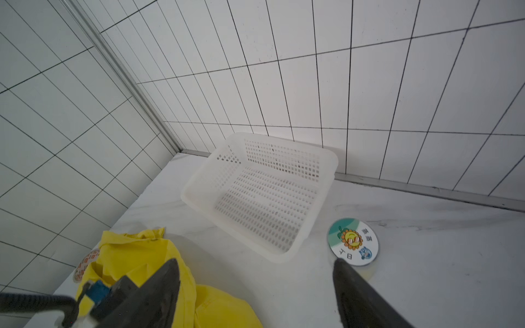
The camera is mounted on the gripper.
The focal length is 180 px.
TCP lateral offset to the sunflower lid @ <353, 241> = right 17 centimeters
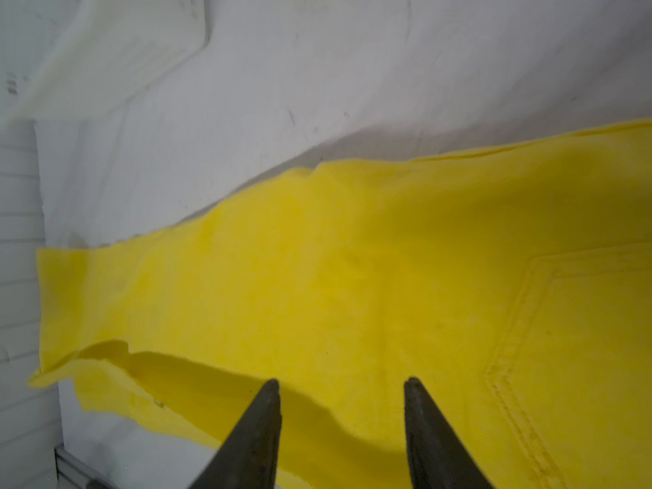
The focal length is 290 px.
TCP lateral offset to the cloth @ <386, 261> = right 3 centimeters
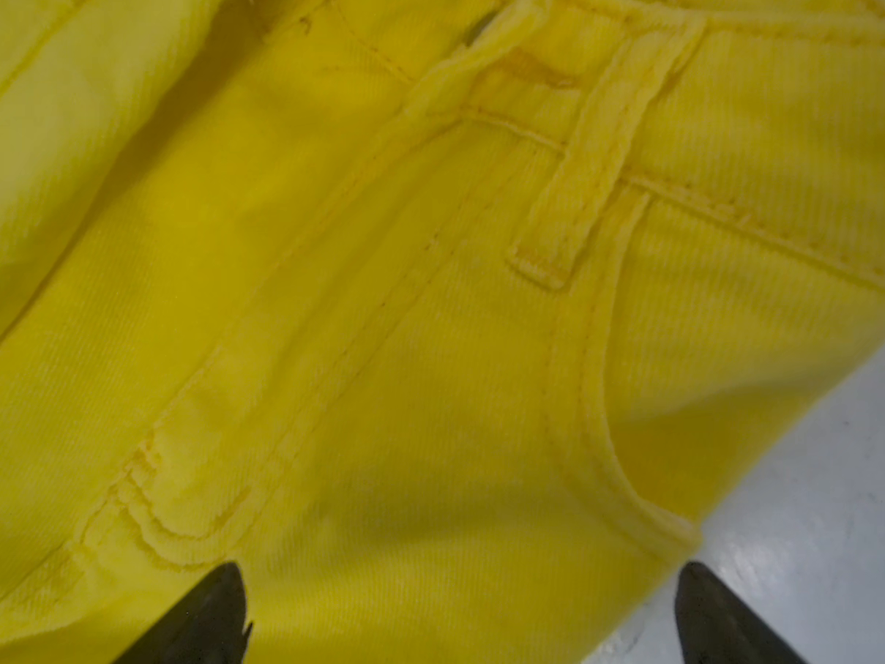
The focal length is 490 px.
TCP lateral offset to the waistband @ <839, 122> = right 7 centimeters
